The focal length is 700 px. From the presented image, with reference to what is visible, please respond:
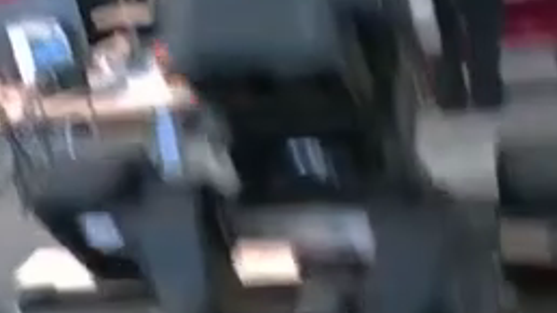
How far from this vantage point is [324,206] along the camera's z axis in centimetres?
21.9

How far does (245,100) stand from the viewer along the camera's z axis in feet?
0.642

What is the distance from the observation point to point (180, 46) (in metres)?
0.181

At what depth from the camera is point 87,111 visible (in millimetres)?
1950

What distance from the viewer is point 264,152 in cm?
21.6

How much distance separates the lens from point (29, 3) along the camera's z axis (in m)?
2.392

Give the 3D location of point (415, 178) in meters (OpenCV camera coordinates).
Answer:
(0.041, 0.007, 0.216)

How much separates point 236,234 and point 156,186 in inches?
1.19

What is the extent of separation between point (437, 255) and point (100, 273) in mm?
131

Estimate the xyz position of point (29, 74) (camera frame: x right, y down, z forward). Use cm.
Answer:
(-81.3, -26.5, 225.7)

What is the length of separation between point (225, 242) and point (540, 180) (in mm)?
97

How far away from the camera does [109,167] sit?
0.228 metres

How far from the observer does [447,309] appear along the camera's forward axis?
0.198m

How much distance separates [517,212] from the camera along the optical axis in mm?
191

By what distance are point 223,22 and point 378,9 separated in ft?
0.126

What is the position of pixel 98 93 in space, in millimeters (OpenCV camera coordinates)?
(-529, -180, 2039)
